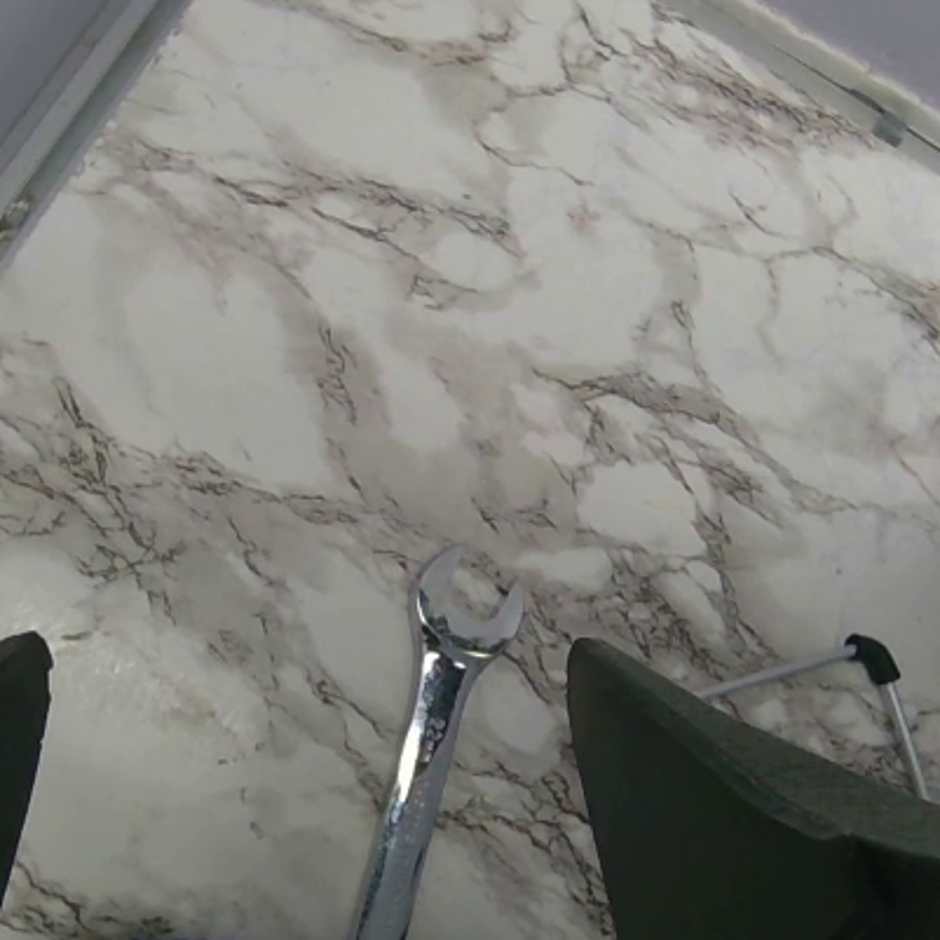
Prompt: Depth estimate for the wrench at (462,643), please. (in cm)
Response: Its depth is about 34.5 cm.

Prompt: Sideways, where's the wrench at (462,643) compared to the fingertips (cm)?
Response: It's 5.0 cm right.

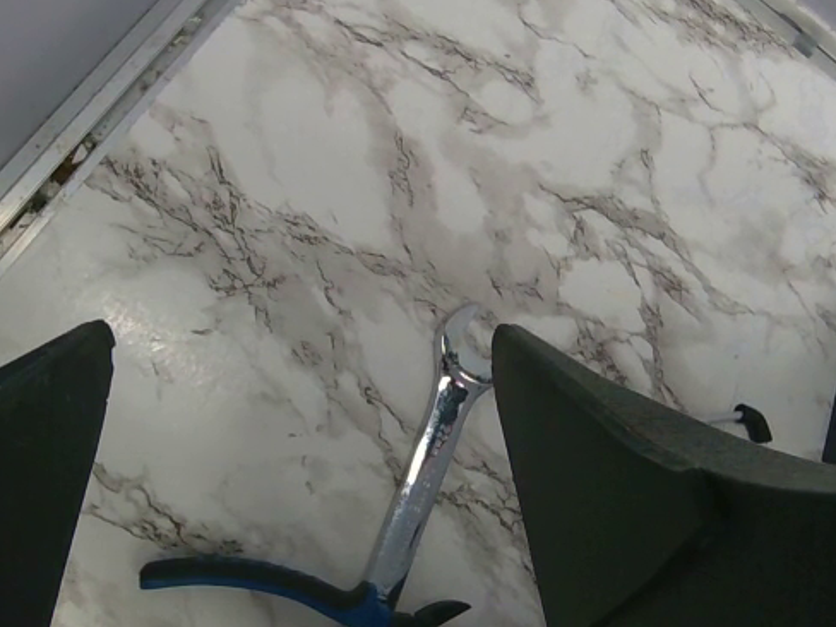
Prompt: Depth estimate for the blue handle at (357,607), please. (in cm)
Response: Its depth is about 30.4 cm.

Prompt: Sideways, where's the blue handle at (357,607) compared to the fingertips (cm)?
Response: It's 1.9 cm right.

